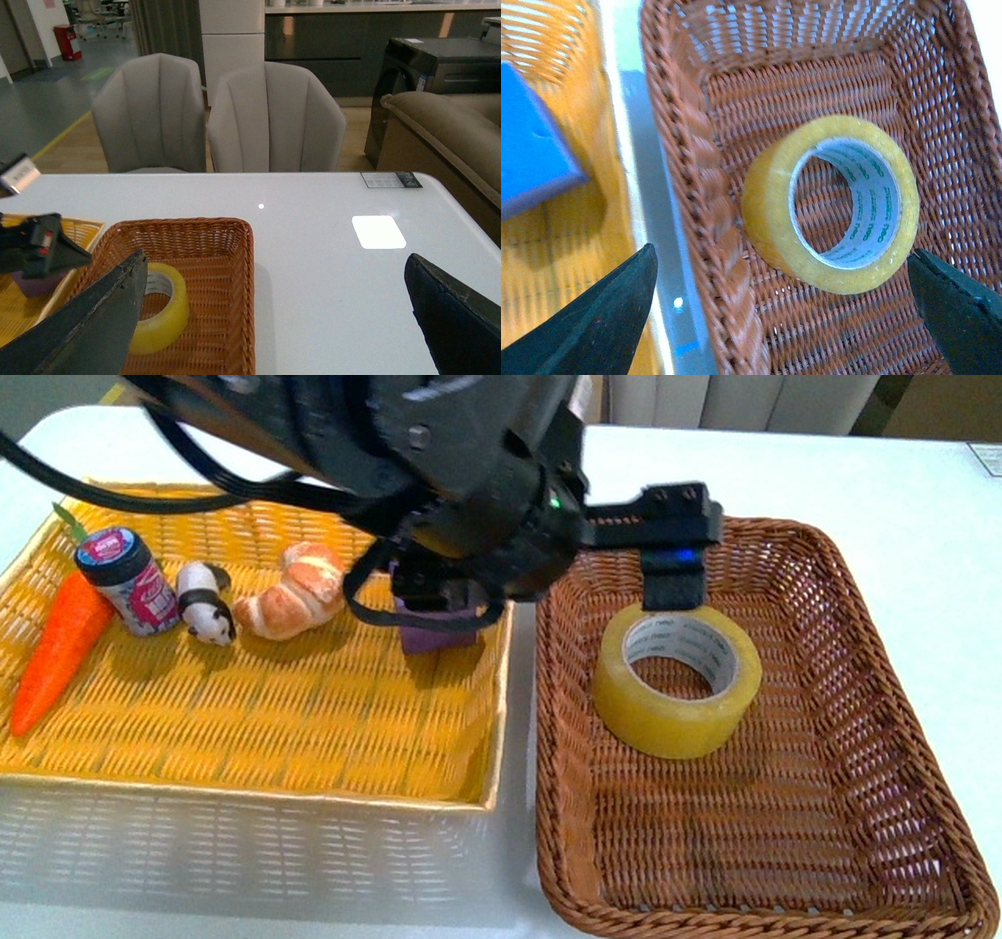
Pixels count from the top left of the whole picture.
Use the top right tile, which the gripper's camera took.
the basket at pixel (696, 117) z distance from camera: 19.5 centimeters
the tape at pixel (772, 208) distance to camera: 17.8 centimeters
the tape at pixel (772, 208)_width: 11.5 centimeters
